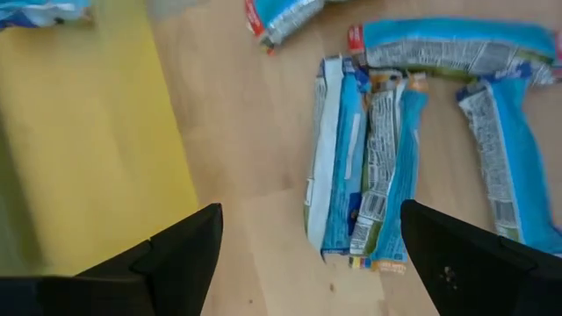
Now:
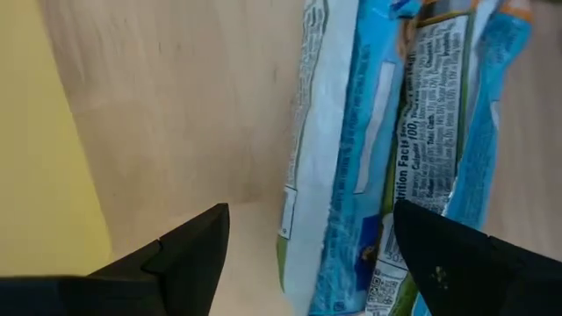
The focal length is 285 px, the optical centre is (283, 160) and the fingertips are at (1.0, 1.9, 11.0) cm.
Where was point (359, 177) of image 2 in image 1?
[346, 170]
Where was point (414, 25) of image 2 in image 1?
[370, 93]
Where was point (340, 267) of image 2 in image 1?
[338, 220]
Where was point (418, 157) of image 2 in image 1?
[379, 159]
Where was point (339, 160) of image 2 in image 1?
[335, 161]
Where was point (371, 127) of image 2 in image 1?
[351, 145]
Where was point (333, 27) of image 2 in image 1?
[329, 95]
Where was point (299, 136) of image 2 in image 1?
[314, 150]
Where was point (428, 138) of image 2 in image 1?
[381, 148]
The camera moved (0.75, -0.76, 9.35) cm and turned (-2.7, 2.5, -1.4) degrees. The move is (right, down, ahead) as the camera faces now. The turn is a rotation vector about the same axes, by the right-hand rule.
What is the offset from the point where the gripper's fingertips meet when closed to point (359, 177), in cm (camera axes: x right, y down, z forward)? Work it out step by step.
Same point in image 1: (346, 170)
Lens distortion: small
Without the rotation = (346, 170) rotated by (2.7, -2.5, 1.4) degrees = (333, 158)
Disparity in x = 333 − 359 = -26 px
Pixels from centre = 333 − 283 = 50 px
Depth = (focal length × move right − pixels from centre × move ahead) / disparity = (285 × 0.75 − 50 × 9.35) / (-26) = (213.75 − 467.5) / (-26) = -253.75 / (-26) = 9.8 cm
Right of the camera = (x − centre x) × depth / focal length = (359 − 283) × 9.8 / 285 = 2.6 cm
Down from the camera = (y − centre y) × depth / focal length = (177 − 160) × 9.8 / 285 = 0.6 cm
From the fingertips = (right, down, depth) − fingertips = (2.6, 0.6, 9.8) − (1.0, 1.9, 11.0) = (1.6, -1.3, -1.2) cm
Is that point where the fingertips would close? maybe
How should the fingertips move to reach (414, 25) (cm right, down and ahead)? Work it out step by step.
Same point in image 1: (370, 93)
Lens distortion: small
Without the rotation = (370, 93) rotated by (2.7, -2.5, 1.4) degrees = (359, 82)
Disparity in y = 82 − 25 = 57 px
Pixels from centre = 82 − 160 = -78 px
Depth = (focal length × move down − pixels from centre × move ahead) / disparity = (285 × (-0.76) − (-78) × 9.35) / 57 = (-216.6 − (-729.3)) / 57 = 512.7 / 57 = 9.0 cm
Right of the camera = (x − centre x) × depth / focal length = (414 − 283) × 9.0 / 285 = 4.1 cm
Down from the camera = (y − centre y) × depth / focal length = (25 − 160) × 9.0 / 285 = -4.3 cm
From the fingertips = (right, down, depth) − fingertips = (4.1, -4.3, 9.0) − (1.0, 1.9, 11.0) = (3.1, -6.2, -2.0) cm
Is that point where the fingertips would close? no
